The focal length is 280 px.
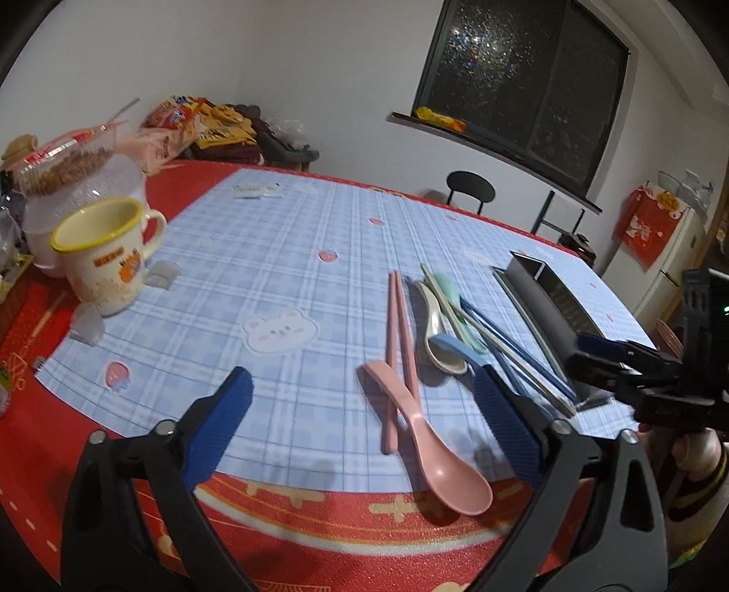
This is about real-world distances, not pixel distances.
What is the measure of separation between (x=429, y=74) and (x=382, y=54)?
0.902ft

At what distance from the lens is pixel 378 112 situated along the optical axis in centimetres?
112.2

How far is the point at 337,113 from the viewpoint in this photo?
1.114 m

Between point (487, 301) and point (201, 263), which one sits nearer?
point (201, 263)

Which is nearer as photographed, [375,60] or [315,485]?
[315,485]

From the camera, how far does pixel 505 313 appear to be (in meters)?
0.348

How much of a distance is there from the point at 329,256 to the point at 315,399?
0.654 feet

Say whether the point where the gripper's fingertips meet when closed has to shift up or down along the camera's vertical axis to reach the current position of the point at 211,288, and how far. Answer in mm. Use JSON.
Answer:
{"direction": "up", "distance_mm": 38}

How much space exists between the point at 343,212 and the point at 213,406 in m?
0.432

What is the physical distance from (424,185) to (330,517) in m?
1.441

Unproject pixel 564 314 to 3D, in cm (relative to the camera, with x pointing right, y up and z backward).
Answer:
(32.9, -3.7, -37.6)

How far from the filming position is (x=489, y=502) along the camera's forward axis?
5.17 inches

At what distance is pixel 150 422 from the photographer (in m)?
0.135

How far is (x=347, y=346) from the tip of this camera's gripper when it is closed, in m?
0.113

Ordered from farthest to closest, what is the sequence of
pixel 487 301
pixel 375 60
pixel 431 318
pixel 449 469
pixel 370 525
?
1. pixel 375 60
2. pixel 487 301
3. pixel 431 318
4. pixel 449 469
5. pixel 370 525

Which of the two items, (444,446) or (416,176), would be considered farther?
(416,176)

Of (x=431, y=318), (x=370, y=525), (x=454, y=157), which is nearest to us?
(x=370, y=525)

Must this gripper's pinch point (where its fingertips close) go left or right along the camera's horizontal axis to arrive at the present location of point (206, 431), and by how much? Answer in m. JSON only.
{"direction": "left", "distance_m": 0.048}

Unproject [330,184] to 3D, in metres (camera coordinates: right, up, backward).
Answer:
(-0.075, 0.239, -0.585)

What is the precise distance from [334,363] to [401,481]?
10.8cm

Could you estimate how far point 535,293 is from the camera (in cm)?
36.1

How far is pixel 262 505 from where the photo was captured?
4.80 inches

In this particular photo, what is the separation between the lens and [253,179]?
0.519m

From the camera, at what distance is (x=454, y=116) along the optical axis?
1213mm

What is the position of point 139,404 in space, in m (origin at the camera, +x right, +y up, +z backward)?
(-0.161, -0.080, -0.140)

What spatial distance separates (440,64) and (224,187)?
129.0 centimetres

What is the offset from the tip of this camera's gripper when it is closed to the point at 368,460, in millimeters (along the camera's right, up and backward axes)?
(3, -78, -34)
